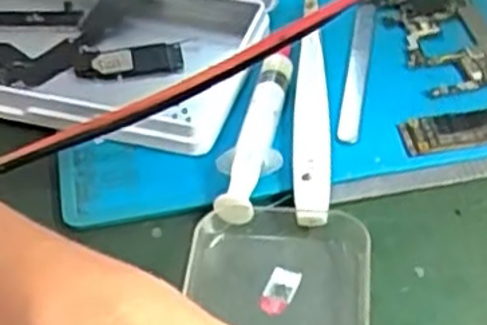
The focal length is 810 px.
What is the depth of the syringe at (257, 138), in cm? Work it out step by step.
Edge pixels: (285, 53), (228, 224)
Physical span ≈ 7.2 cm
Span in pixels = √((285 − 228)² + (224 − 53)²) = 180 px
Depth = focal length × physical span / span in pixels = 810 × 7.2 / 180 = 32.4 cm
